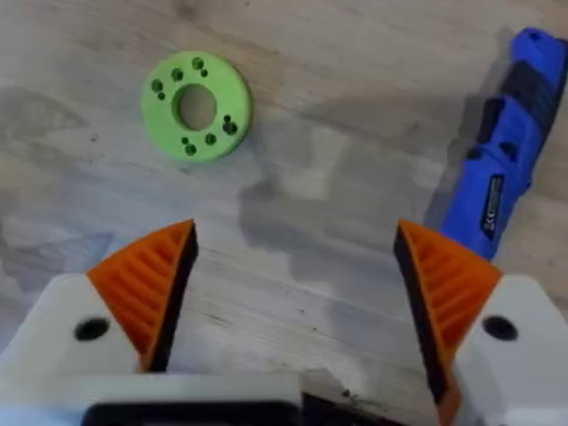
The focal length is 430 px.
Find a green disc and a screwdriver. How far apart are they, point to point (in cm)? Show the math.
Green disc: at (198, 104), depth ~ 36.6 cm
Screwdriver: at (508, 144), depth ~ 33.9 cm
Offset across the image ~ 25.1 cm
Depth offset = 36.6 - 33.9 = 2.7 cm
Straight-line distance = sqrt(offset across the image**2 + depth offset**2) = sqrt(25.1**2 + 2.7**2) = 25.2 cm
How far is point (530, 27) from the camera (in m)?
0.34
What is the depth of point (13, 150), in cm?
38.4
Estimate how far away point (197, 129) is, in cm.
37.0
